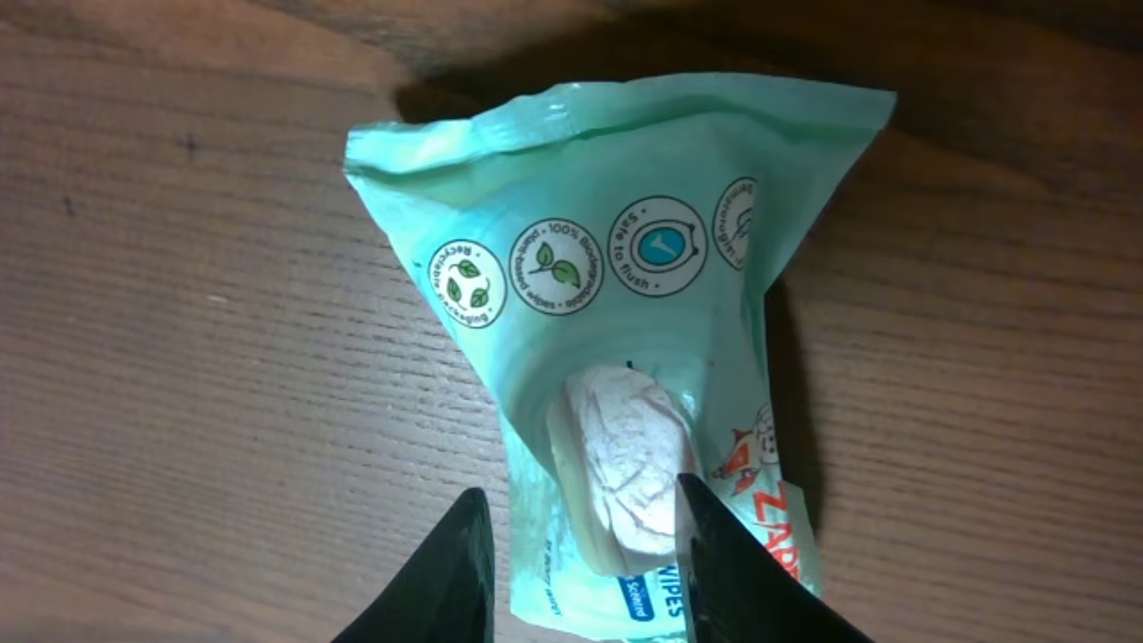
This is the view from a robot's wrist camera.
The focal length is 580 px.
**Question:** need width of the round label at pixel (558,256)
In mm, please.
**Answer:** 14 millimeters

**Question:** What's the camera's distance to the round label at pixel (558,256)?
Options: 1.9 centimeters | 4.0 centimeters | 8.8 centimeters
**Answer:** 8.8 centimeters

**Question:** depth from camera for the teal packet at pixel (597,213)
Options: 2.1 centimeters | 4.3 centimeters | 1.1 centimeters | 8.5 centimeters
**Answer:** 8.5 centimeters

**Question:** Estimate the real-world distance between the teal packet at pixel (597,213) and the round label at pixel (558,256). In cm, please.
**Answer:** 0.9 centimeters

